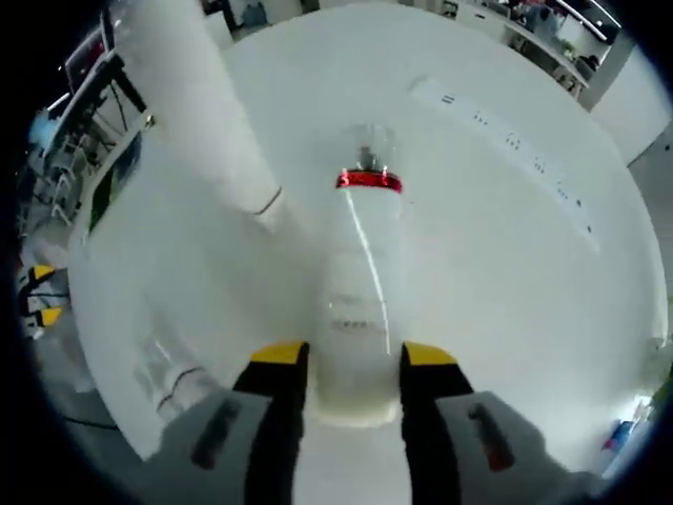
How much is the distance from the frosted translucent bottle near 358,305 to the surface at 426,156?
Options: 0.038 metres | 0.057 metres | 0.087 metres | 0.132 metres
0.132 metres
Checking: how far is the surface at 351,314 from my camera right now?
Options: 0.146 metres | 0.350 metres | 0.094 metres | 0.226 metres
0.094 metres
the camera and the surface at 252,134 less than 0.4 metres apart?
Options: Yes | No
Yes
Range to the frosted translucent bottle near 358,305?
Options: 0.024 metres | 0.095 metres | 0.012 metres | 0.048 metres
0.095 metres
Who's farther from the camera here, the surface at 448,248 or the surface at 232,132?
Options: the surface at 232,132 | the surface at 448,248
the surface at 232,132
